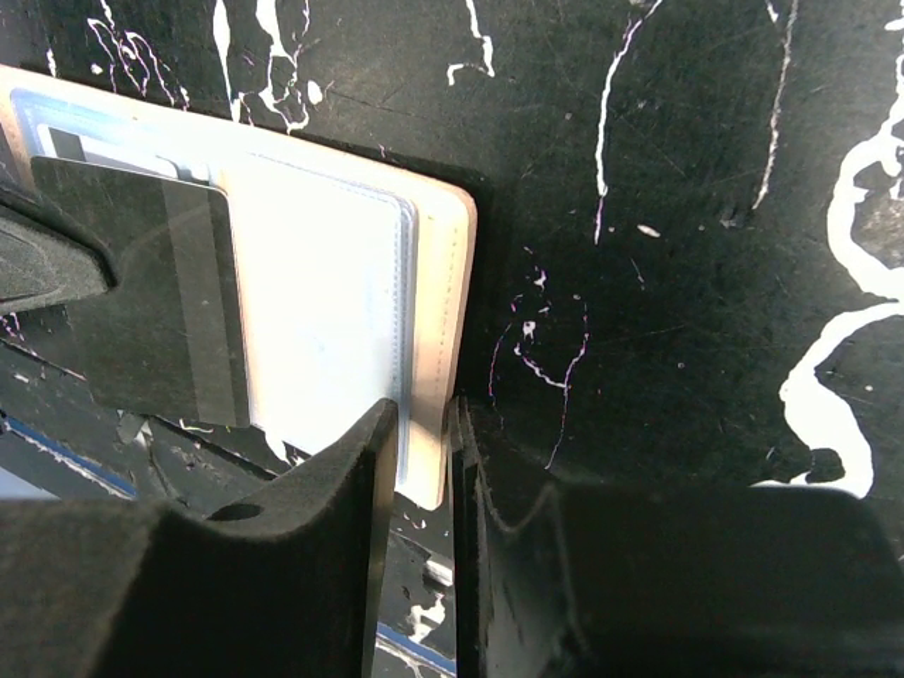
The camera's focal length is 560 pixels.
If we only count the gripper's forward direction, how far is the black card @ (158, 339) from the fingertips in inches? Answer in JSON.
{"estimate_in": 1.1}
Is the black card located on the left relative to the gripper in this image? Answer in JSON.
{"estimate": true}
